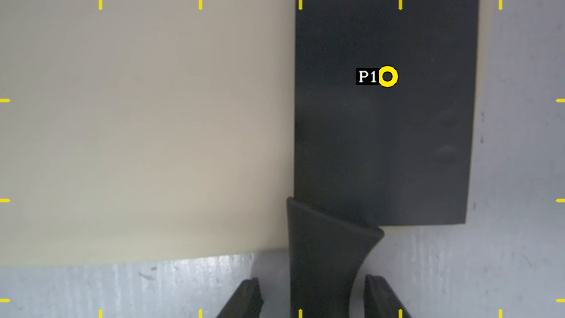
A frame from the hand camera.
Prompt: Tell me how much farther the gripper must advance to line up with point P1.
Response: 0.028 meters

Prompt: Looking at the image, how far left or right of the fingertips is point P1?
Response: right by 0.034 meters

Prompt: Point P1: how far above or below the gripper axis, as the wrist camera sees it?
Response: up by 0.069 meters

